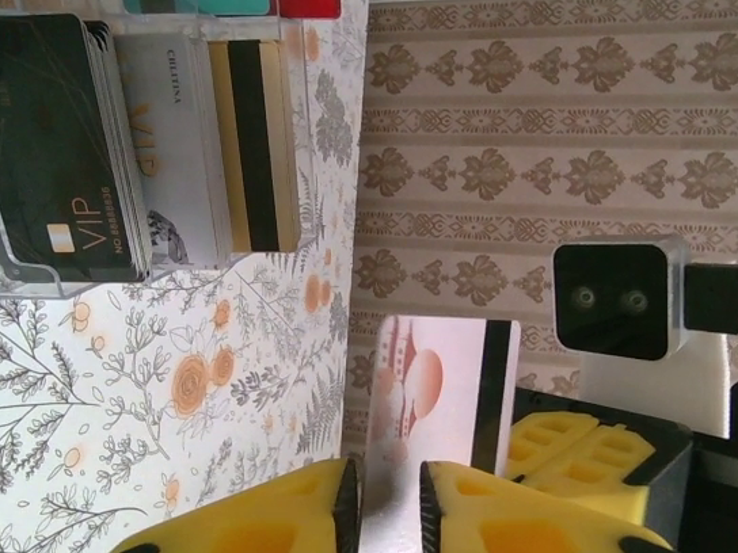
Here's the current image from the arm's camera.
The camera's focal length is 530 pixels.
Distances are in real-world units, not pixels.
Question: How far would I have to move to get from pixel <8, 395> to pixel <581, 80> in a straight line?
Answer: 68.6 cm.

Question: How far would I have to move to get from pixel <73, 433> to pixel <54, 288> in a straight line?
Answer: 8.4 cm.

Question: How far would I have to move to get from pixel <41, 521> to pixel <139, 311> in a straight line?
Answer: 10.9 cm.

